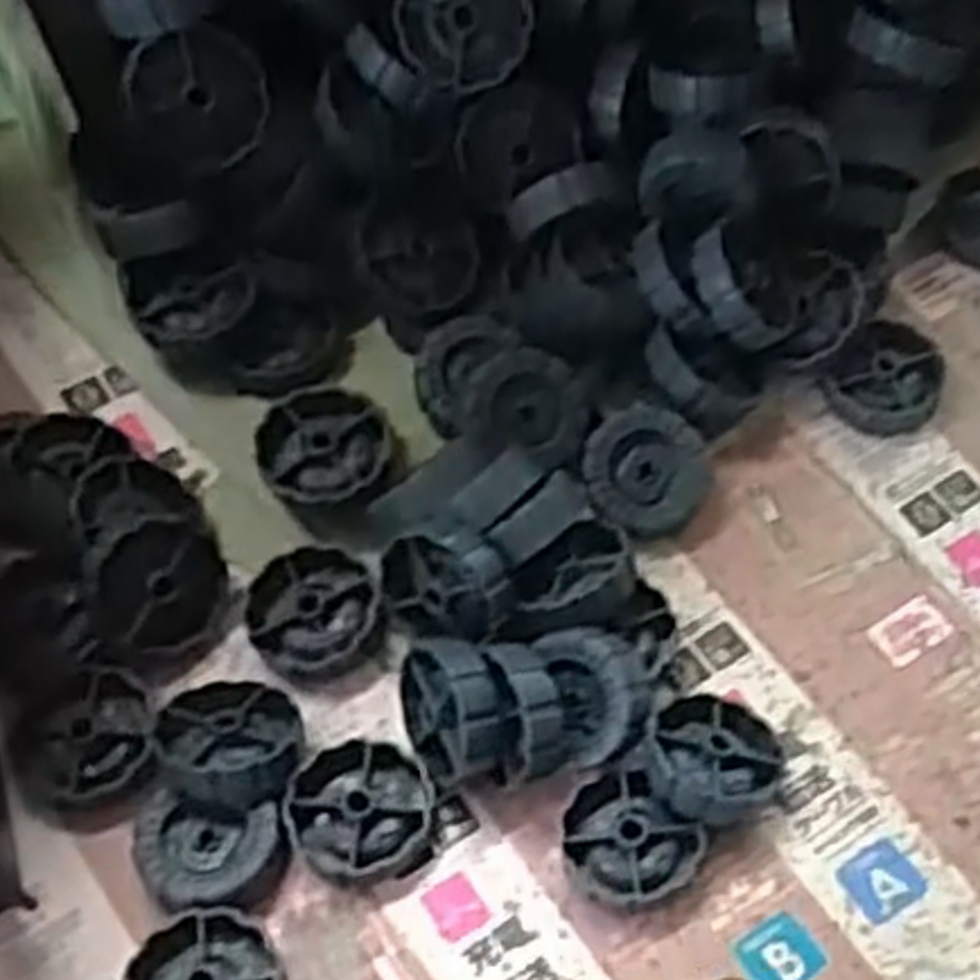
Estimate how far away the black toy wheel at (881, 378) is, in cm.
46.4
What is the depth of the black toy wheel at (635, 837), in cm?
39.1
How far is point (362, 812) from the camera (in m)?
0.39
